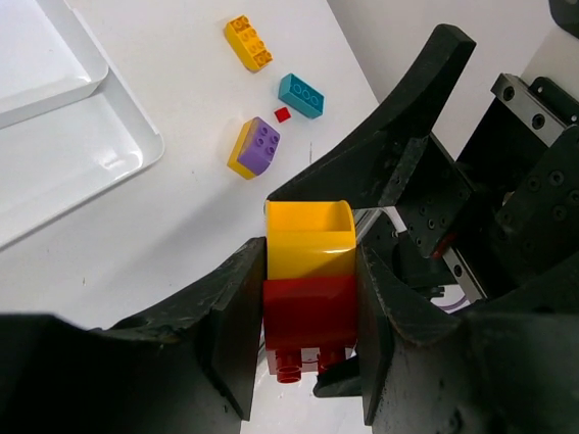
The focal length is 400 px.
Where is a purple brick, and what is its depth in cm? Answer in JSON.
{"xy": [261, 140], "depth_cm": 44.1}
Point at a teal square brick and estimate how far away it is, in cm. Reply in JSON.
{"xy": [298, 94], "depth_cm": 53.3}
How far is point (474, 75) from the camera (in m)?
0.653
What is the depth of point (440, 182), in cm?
19.7
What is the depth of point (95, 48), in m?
0.329
